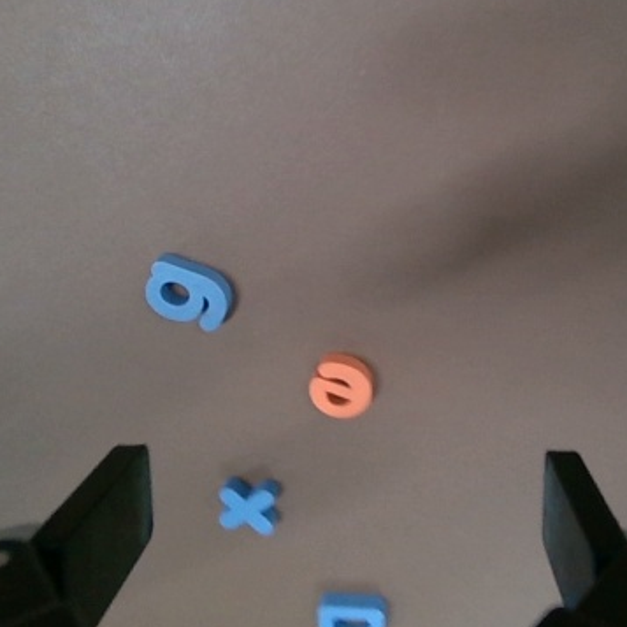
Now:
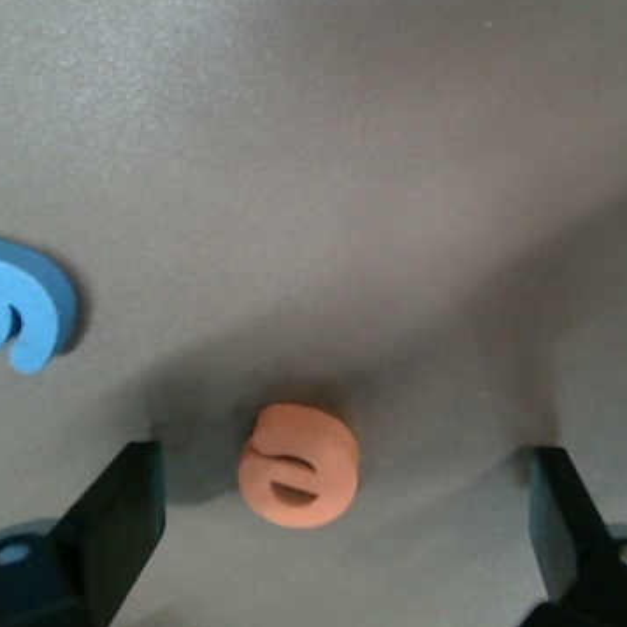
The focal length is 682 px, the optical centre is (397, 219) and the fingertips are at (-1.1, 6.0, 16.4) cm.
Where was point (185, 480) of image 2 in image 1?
[281, 388]
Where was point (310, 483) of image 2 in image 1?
[347, 394]
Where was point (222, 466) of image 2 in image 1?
[301, 382]
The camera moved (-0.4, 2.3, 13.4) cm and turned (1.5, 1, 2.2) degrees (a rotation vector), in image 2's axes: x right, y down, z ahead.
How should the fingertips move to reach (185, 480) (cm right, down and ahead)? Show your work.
In image 1: (281, 388)
Lens distortion: small
With the camera's turn undone = (281, 388) rotated by (-1.5, -1, -2.2) degrees = (275, 412)
Disparity in x = 275 - 185 = 90 px
Pixels from centre = 275 - 397 = -122 px
Depth = (focal length * move right - pixels from centre * move ahead) / disparity = (682 * (-0.4) - (-122) * 13.4) / 90 = (-272.8 - (-1634.8)) / 90 = 1362 / 90 = 15.1 cm
Right of the camera = (x - centre x) * depth / focal length = (185 - 397) * 15.1 / 682 = -4.7 cm
Down from the camera = (y - centre y) * depth / focal length = (480 - 219) * 15.1 / 682 = 5.8 cm
Offset = (right, down, depth) - fingertips = (-4.7, 5.8, 15.1) - (-1.1, 6.0, 16.4) = (-3.6, -0.2, -1.3) cm
Between the fingers? maybe
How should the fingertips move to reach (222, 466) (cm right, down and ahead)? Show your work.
In image 1: (301, 382)
Lens distortion: small
With the camera's turn undone = (301, 382) rotated by (-1.5, -1, -2.2) degrees = (295, 405)
Disparity in x = 295 - 222 = 73 px
Pixels from centre = 295 - 397 = -102 px
Depth = (focal length * move right - pixels from centre * move ahead) / disparity = (682 * (-0.4) - (-102) * 13.4) / 73 = (-272.8 - (-1366.8)) / 73 = 1094 / 73 = 15.0 cm
Right of the camera = (x - centre x) * depth / focal length = (222 - 397) * 15.0 / 682 = -3.8 cm
Down from the camera = (y - centre y) * depth / focal length = (466 - 219) * 15.0 / 682 = 5.4 cm
Offset = (right, down, depth) - fingertips = (-3.8, 5.4, 15.0) - (-1.1, 6.0, 16.4) = (-2.7, -0.6, -1.4) cm
Between the fingers? maybe
